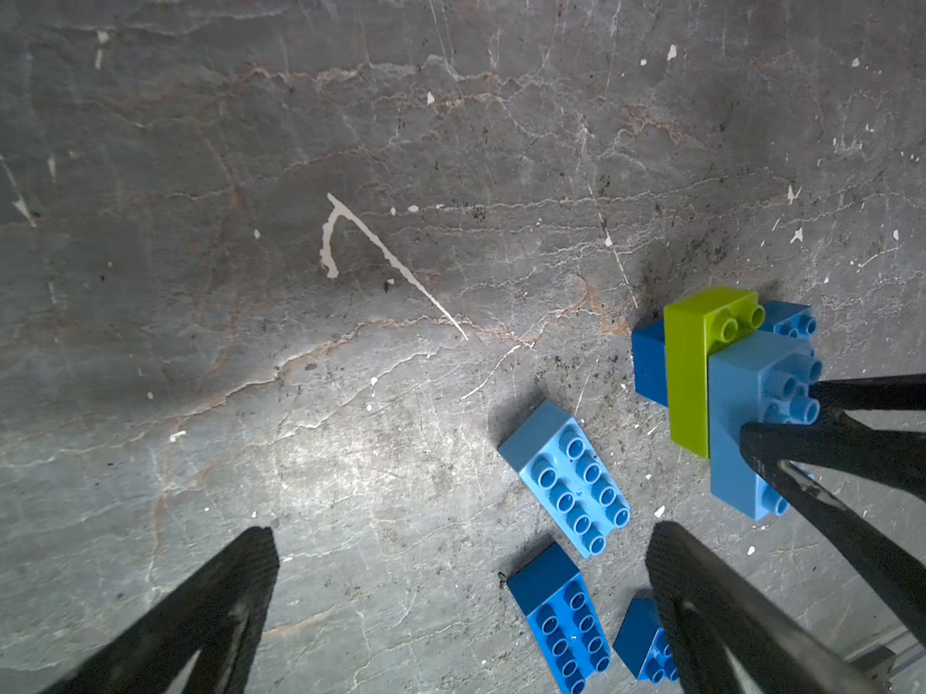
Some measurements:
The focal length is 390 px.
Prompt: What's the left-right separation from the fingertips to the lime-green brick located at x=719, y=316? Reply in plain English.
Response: Should be 10 centimeters to the right.

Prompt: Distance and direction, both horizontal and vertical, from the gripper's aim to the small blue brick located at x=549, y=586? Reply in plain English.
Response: 4 centimeters to the right and 9 centimeters down.

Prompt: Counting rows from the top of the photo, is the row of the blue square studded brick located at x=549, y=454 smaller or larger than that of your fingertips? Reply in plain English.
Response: The row number is smaller for the blue square studded brick located at x=549, y=454.

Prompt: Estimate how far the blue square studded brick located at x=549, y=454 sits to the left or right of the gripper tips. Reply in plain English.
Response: Probably 4 centimeters to the right.

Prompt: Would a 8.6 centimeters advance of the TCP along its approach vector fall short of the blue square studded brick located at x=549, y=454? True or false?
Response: false

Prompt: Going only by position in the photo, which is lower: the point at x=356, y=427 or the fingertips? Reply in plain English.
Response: The fingertips are lower in the photo.

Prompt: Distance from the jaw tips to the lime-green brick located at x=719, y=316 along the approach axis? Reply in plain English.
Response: Approx. 8 centimeters.

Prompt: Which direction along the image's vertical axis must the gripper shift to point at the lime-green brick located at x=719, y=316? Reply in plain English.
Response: Move up in the image.

